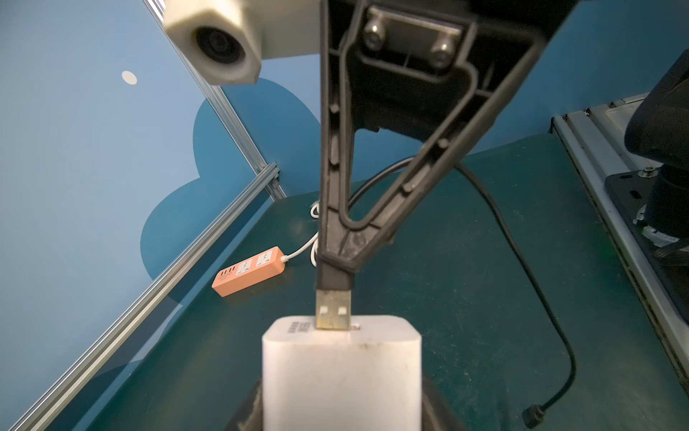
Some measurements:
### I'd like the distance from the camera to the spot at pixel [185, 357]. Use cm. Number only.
39.9

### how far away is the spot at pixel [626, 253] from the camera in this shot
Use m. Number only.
0.240

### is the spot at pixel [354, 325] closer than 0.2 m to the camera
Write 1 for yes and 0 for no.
1

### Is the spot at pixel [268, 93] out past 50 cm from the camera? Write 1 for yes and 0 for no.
1

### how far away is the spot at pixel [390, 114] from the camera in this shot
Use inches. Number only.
3.4

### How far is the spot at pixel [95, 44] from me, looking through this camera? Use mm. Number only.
459

